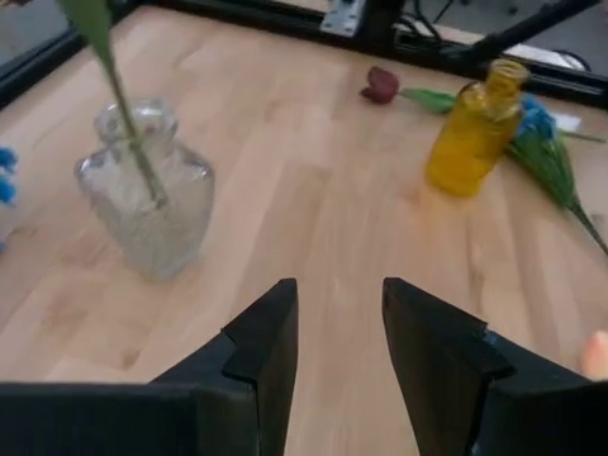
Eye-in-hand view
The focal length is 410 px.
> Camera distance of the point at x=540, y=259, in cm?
38.7 centimetres
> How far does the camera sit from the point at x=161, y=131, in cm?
24.0 centimetres
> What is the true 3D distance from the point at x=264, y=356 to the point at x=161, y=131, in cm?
20.5 centimetres
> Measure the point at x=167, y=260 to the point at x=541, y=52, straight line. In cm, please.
72.3 centimetres
